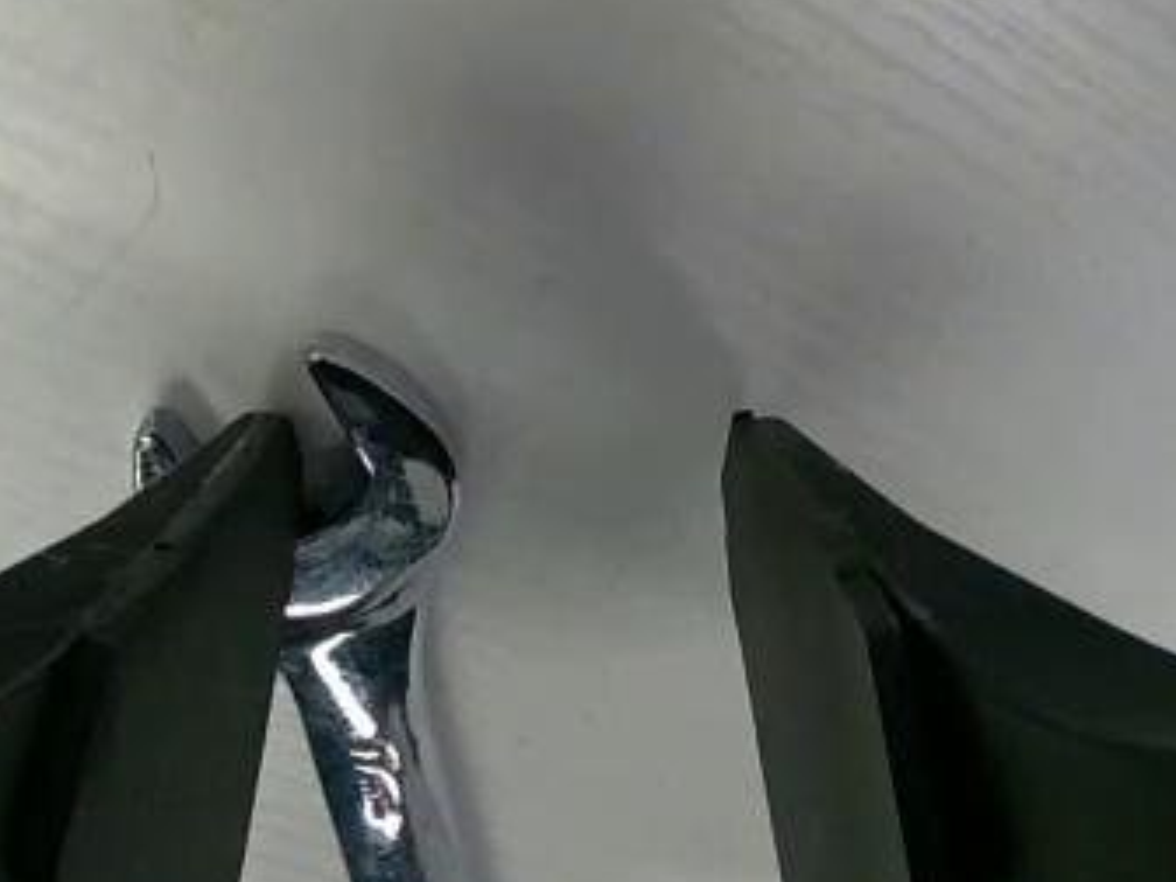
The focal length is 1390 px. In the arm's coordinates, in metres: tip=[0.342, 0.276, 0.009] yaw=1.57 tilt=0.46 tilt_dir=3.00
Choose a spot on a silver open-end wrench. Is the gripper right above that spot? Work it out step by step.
Silver open-end wrench: at (376, 495)
Going straight down, the gripper lands at: (505, 434)
Gap right in the picture ≈ -0.015 m
Gap up in the picture ≈ -0.004 m
Picture right, in the arm's axes = (cos(yaw), sin(yaw)) = (cos(1.57), sin(1.57)) = (0.001, 1.000)
Picture up, in the arm's axes = (-sin(yaw), cos(yaw)) = (-1.000, 0.001)
Move = gap right * picture right + gap up * picture up = -0.015 * (0.001, 1.000) + (-0.004) * (-1.000, 0.001) = (0.004, -0.015) m
Goal = tip + move = (0.342, 0.276) + (0.004, -0.015) = (0.346, 0.261) m
Length of the move = sqrt(0.004^2 + (-0.015)^2) = 0.016 m
Lined up (within 0.02 m)? 0.016 < 0.02, so yes
